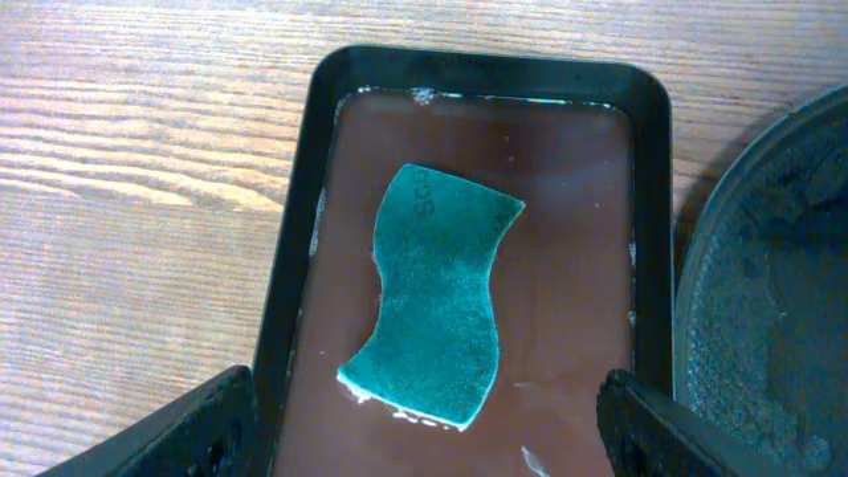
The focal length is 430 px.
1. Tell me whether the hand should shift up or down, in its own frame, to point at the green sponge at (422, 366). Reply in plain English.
For pointing at the green sponge at (422, 366), the required vertical shift in gripper coordinates is down.
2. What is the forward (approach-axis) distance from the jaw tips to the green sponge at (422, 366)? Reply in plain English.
The gripper's remaining advance to be level with the green sponge at (422, 366) is 83 mm.
